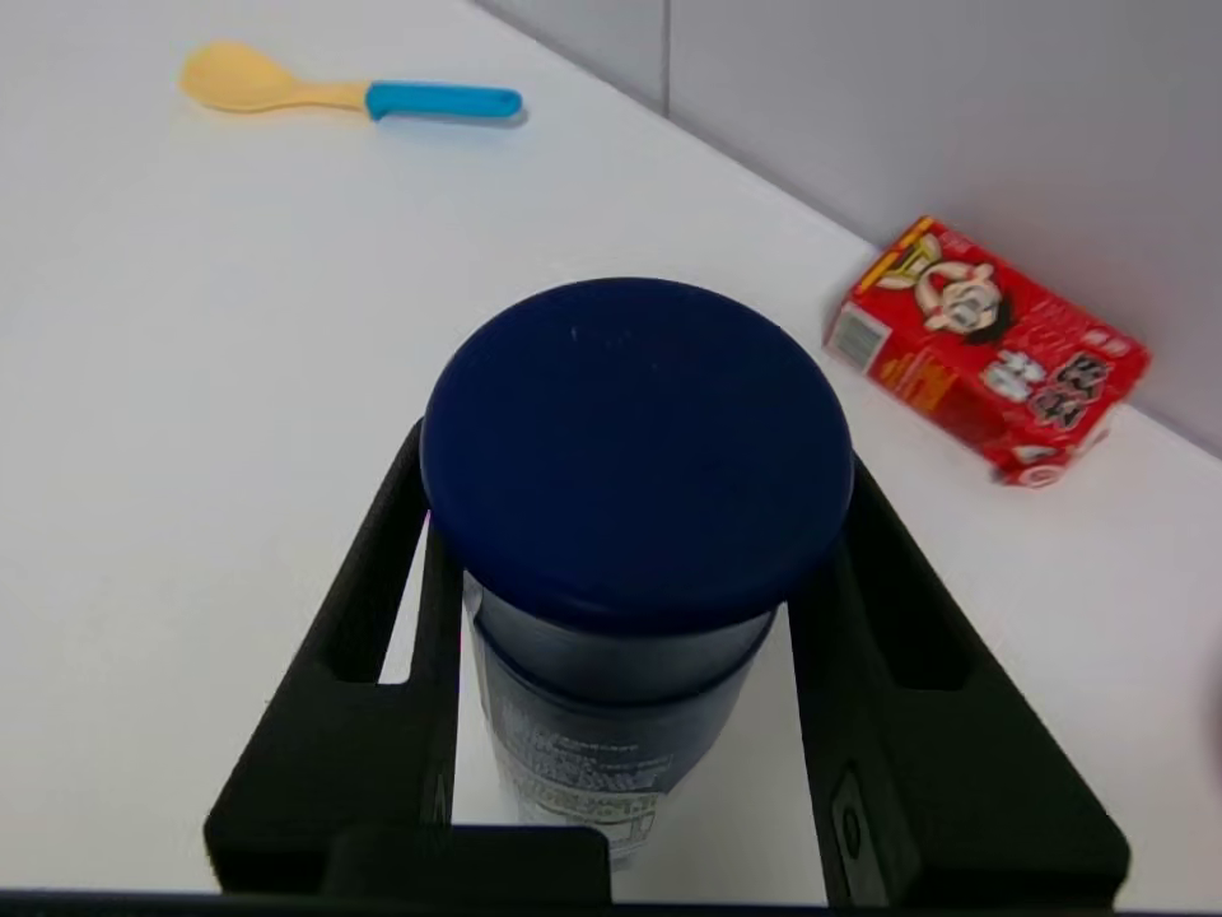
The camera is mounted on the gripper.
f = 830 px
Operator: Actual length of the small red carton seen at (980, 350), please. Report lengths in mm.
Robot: ~96 mm.
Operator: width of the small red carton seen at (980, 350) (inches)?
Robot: ~2.4 in.
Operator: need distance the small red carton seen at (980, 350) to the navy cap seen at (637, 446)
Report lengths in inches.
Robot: ~8.9 in.
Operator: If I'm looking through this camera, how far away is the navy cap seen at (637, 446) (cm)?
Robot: ~10.8 cm.
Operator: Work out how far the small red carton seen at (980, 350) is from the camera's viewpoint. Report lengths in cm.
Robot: ~28.2 cm.
